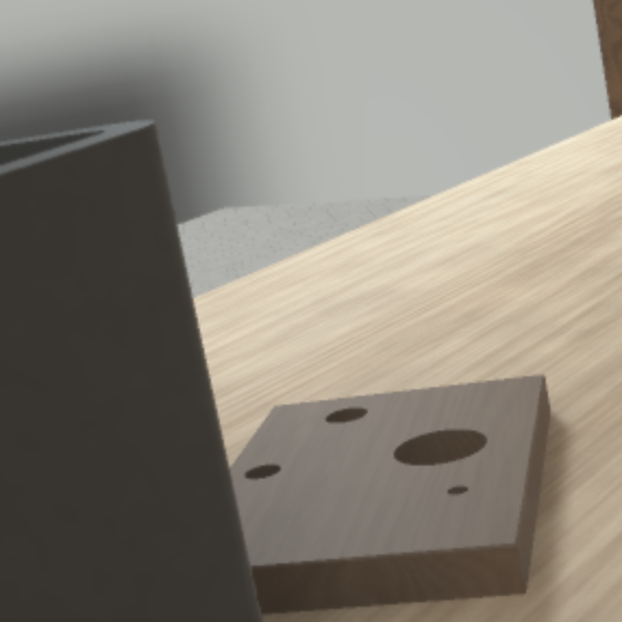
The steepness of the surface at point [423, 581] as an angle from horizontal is 90°.
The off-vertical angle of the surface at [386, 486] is 90°.
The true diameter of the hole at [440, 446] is 2.3 centimeters.
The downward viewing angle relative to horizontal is 13°.
